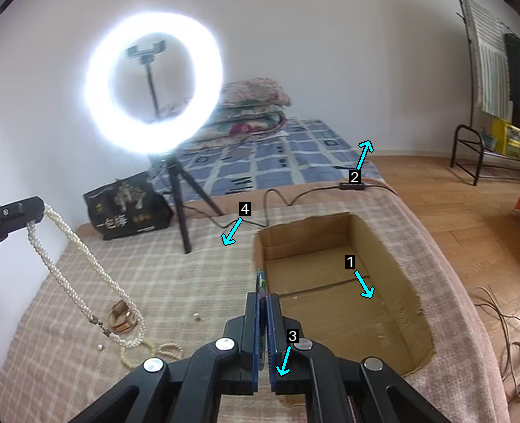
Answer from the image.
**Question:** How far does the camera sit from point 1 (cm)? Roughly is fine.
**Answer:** Roughly 28 cm

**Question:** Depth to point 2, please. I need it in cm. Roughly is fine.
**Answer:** Roughly 156 cm

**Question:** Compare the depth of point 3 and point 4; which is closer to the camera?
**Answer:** Point 3

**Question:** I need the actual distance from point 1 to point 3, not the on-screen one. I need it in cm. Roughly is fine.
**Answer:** Roughly 27 cm

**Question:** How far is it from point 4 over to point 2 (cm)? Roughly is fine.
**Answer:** Roughly 156 cm

